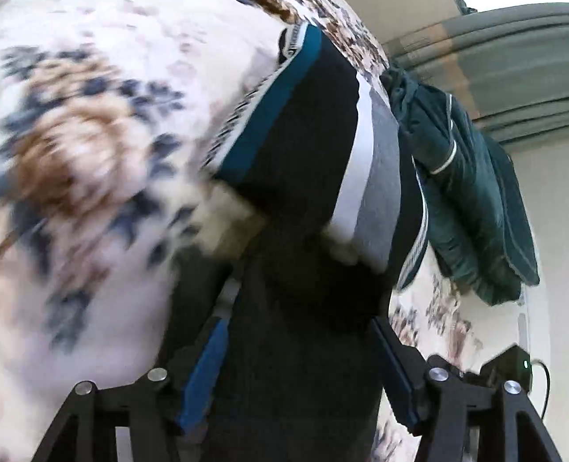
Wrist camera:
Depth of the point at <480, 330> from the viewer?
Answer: 76.0 cm
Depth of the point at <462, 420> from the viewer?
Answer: 4.5 cm
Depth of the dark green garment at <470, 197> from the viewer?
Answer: 52.8 cm
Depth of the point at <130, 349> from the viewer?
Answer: 12.5 cm
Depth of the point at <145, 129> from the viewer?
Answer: 16.5 cm
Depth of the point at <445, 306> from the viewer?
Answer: 67.2 cm
